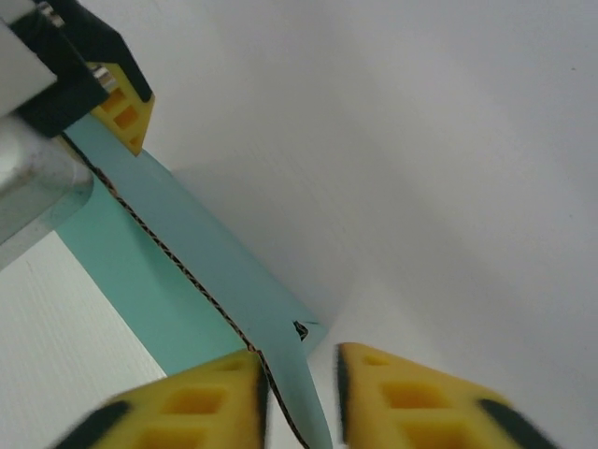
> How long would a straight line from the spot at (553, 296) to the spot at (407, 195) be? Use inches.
3.9 inches.
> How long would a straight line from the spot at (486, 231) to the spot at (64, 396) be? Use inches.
10.8 inches.
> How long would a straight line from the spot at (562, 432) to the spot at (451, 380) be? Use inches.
7.0 inches.
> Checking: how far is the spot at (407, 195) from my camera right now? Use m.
0.225 meters.
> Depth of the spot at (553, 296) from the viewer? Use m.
0.203 meters.
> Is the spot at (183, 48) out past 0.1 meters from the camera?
Yes.
